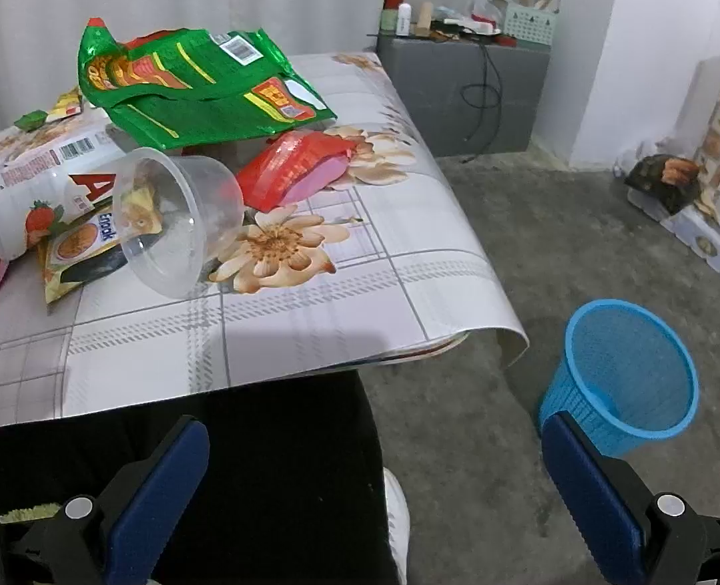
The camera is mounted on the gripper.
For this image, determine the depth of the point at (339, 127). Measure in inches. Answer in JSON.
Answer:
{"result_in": 14.6}
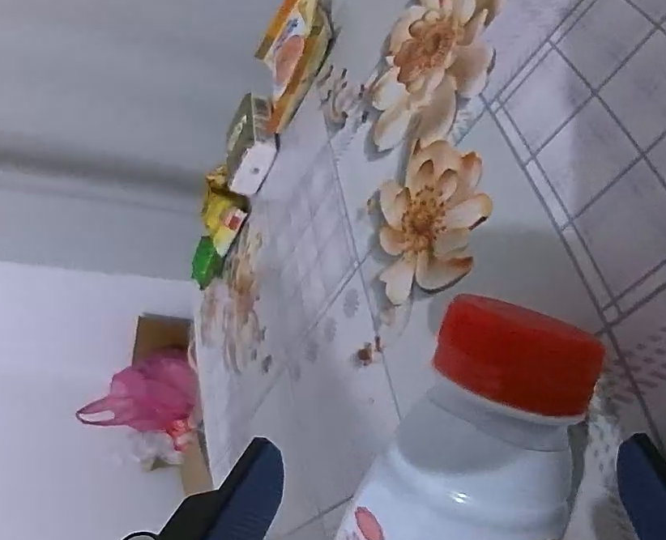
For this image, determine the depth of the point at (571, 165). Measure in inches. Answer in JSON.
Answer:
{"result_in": 5.7}
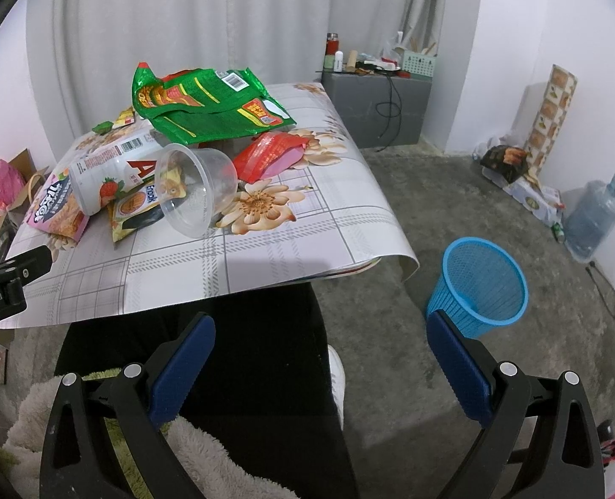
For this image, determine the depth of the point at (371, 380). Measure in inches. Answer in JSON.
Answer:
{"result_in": 21.9}
